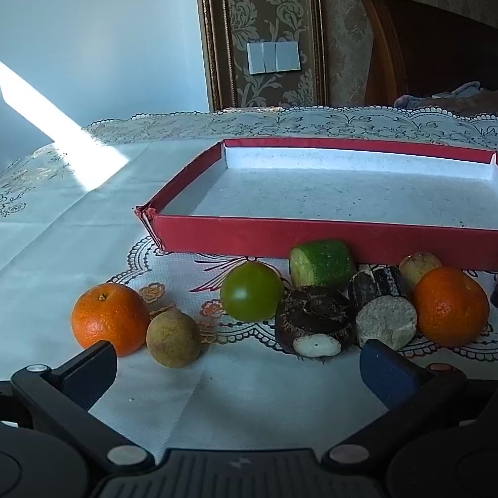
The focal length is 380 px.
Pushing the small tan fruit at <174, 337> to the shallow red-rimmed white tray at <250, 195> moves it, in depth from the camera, farther
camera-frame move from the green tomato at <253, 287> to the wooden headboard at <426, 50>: 728mm right, 810mm up and 994mm forward
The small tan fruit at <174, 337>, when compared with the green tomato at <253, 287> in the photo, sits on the left.
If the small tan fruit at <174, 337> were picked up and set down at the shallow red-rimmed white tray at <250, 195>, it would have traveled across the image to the right.
